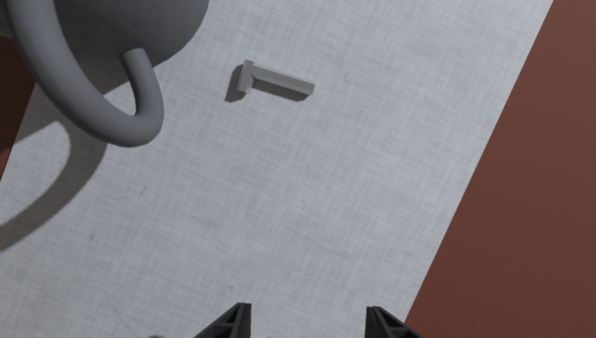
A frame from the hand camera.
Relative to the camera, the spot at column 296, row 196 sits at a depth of 17.5 cm.
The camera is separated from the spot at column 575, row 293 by 18.5 cm.
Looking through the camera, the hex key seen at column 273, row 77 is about 16.5 cm away.
